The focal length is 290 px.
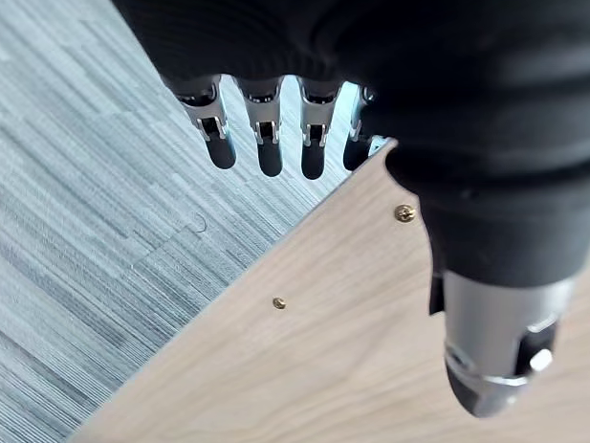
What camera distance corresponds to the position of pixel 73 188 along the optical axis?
83.9cm

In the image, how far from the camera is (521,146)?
0.142 ft

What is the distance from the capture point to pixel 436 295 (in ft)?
0.238

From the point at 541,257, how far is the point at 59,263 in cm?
89.2

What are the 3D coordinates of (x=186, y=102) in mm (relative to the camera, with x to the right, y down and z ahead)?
(-45, -49, 124)

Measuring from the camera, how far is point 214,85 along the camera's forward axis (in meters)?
0.114

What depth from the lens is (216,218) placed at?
3.709ft

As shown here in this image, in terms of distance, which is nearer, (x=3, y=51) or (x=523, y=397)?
(x=523, y=397)

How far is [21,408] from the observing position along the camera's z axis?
0.518 metres

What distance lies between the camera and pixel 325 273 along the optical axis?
0.561ft

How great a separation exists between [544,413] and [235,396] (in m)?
0.237

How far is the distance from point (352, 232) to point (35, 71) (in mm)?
1330

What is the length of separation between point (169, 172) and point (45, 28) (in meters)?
0.741

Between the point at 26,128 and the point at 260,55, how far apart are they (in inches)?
43.97

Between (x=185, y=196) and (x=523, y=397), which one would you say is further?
(x=185, y=196)

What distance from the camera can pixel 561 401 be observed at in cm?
15.5

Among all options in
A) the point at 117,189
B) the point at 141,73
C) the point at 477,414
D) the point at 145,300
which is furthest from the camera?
the point at 141,73

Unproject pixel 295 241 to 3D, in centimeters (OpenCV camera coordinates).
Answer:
(0.0, 1.2, 16.9)

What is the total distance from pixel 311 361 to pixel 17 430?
626 millimetres

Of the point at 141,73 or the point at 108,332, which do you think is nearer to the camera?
the point at 108,332

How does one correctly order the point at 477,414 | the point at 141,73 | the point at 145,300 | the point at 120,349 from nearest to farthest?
the point at 477,414, the point at 120,349, the point at 145,300, the point at 141,73

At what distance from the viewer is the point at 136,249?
2.780 ft

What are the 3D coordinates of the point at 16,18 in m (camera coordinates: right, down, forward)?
(-1.012, -0.737, 1.072)
